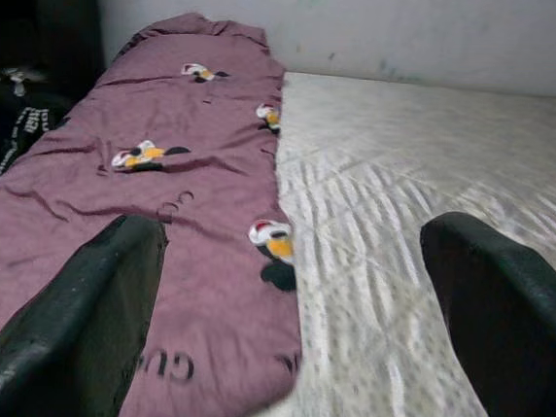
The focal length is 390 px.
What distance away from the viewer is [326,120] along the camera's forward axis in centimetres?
103.7

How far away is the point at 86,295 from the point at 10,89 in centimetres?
128.9

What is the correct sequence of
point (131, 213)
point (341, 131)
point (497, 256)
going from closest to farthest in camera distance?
point (497, 256) → point (131, 213) → point (341, 131)

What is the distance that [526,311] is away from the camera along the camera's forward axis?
0.217 feet

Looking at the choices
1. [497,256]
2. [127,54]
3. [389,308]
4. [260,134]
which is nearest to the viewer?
[497,256]

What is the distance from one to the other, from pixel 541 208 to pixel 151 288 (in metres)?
0.856

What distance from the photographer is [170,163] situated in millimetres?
702

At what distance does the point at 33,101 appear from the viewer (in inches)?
42.29

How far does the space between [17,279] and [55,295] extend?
1.565 ft

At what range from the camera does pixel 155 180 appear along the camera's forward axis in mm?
664

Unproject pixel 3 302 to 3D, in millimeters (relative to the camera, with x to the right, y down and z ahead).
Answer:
(-295, 101, 419)

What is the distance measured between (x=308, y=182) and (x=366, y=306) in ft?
1.006

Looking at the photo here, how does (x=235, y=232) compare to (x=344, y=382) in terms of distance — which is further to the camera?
(x=235, y=232)

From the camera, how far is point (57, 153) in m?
0.731

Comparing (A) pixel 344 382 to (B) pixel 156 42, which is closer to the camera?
(A) pixel 344 382

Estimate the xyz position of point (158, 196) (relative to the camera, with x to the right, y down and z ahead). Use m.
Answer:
(-0.187, -0.018, 0.617)

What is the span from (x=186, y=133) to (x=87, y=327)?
801 mm

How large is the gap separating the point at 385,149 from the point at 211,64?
58.2cm

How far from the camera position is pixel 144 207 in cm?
58.6

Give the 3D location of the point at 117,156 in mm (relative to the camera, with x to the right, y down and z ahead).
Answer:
(-299, -97, 727)

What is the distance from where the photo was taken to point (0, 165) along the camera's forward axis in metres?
1.063

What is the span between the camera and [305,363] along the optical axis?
16.98 inches

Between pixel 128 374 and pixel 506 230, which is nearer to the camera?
pixel 128 374
